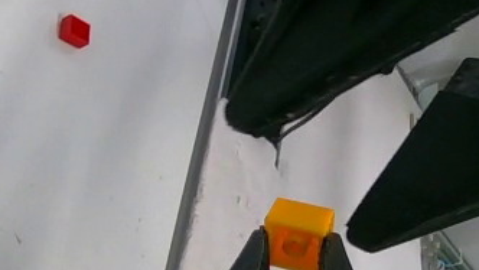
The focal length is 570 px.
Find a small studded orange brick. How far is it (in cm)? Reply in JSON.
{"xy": [299, 225], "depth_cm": 13.9}
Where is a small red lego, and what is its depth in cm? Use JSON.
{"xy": [74, 28], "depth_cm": 37.3}
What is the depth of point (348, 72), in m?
0.12
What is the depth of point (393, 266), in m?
0.80
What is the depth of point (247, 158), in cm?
53.0
